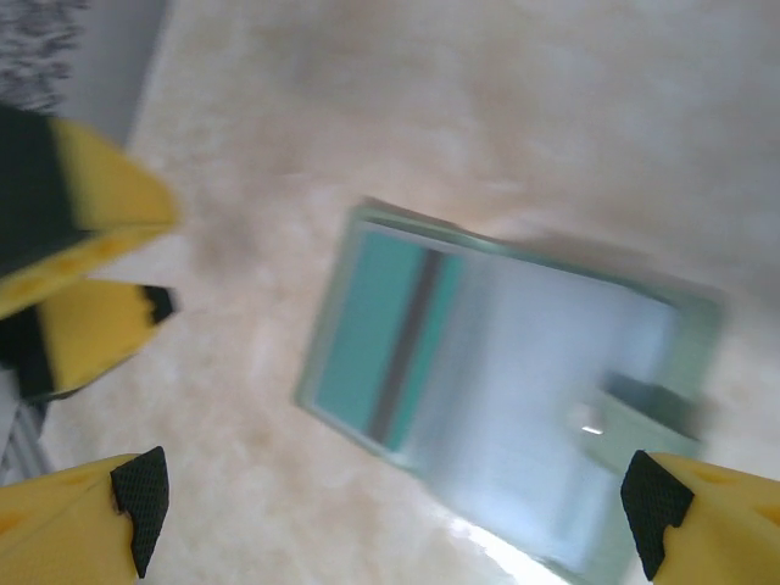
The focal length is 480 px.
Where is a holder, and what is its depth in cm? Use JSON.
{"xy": [634, 366], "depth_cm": 15.4}
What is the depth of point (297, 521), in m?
0.246
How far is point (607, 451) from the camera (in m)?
0.155
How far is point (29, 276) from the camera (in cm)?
12.5
